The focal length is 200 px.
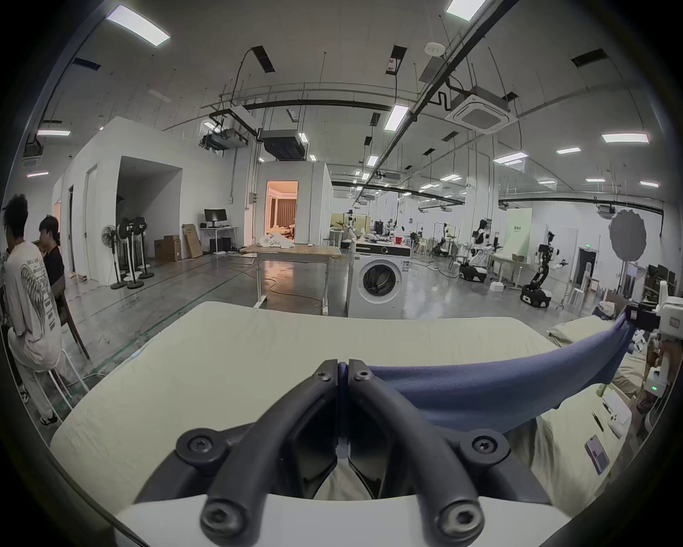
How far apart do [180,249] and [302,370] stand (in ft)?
17.37

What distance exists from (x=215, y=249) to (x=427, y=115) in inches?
318.90

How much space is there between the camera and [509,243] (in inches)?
167.48

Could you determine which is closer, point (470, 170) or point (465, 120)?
point (465, 120)

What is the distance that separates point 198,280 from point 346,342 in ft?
10.59

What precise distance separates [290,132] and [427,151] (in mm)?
6378

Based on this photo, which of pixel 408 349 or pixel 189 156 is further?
pixel 189 156

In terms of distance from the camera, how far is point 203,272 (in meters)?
3.36

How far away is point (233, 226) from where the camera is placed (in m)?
5.56

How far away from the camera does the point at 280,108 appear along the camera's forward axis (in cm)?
537.4

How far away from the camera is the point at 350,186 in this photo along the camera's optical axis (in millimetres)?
7814

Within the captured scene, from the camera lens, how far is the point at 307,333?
0.82 m

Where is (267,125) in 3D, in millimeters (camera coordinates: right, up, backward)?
(-2508, 4994, -5318)

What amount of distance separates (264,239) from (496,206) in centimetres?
764.8

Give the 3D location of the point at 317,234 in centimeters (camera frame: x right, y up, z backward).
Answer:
(-85.1, 134.6, -677.4)

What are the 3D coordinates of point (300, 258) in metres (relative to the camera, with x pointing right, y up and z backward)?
(-0.409, 0.155, -1.936)

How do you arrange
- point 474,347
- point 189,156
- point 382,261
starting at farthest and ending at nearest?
point 189,156, point 382,261, point 474,347

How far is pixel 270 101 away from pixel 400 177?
6056 millimetres

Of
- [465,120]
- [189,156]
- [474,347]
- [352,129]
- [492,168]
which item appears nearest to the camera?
[474,347]

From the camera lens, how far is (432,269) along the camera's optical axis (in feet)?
17.87

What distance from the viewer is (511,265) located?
14.814ft

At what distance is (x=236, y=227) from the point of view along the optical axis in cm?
571.7

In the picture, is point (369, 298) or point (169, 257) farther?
point (169, 257)
